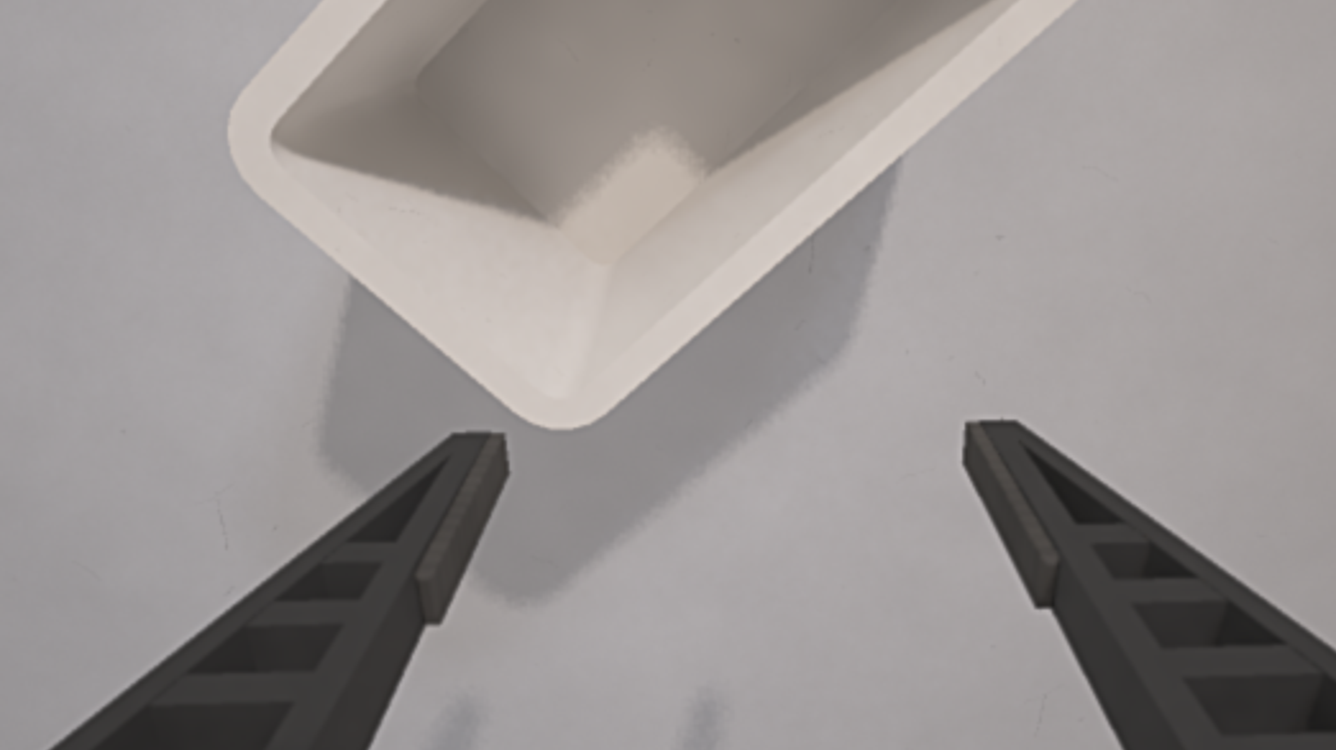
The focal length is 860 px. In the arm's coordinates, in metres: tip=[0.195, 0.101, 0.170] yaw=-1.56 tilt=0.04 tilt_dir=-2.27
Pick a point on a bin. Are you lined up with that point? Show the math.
Bin: at (666, 24)
Going straight down, the gripper lands at: (717, 213)
Error right in the picture ≈ -0.010 m
Error up in the picture ≈ 0.043 m
Picture right, in the arm's axes = (cos(yaw), sin(yaw)) = (cos(-1.56), sin(-1.56)) = (0.011, -1.000)
Picture up, in the arm's axes = (-sin(yaw), cos(yaw)) = (1.000, 0.011)
Move = error right · picture right + error up · picture up = -0.010 · (0.011, -1.000) + 0.043 · (1.000, 0.011) = (0.043, 0.010) m
Goal = tip + move = (0.195, 0.101) + (0.043, 0.010) = (0.238, 0.111) m
Distance to move = √(0.043² + 0.010²) = 0.044 m
Lined up (within 0.02 m)? 0.044 ≥ 0.02, so no
